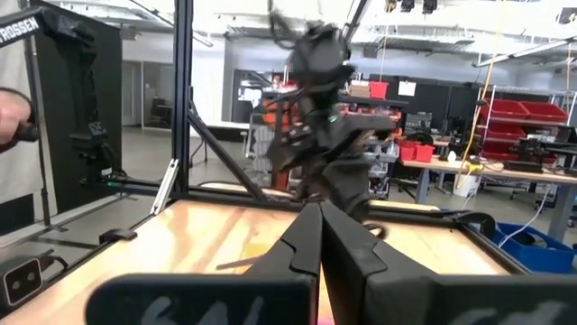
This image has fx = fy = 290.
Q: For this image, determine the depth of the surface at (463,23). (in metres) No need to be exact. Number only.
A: 4.1
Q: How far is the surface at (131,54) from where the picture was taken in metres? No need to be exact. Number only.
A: 4.8
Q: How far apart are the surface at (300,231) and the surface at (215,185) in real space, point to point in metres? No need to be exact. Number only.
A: 0.8
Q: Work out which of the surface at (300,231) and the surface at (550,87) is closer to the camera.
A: surface at (300,231)
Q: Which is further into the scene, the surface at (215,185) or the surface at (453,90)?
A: surface at (453,90)
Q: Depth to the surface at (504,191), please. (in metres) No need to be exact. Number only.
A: 4.0
